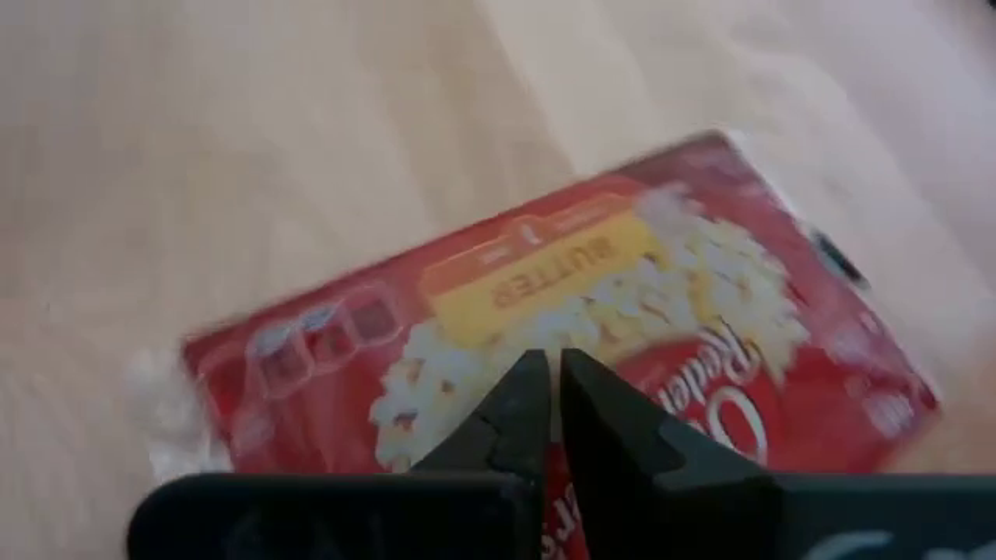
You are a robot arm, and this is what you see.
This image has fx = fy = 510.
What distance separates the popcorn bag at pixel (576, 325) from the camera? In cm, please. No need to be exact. 11 cm
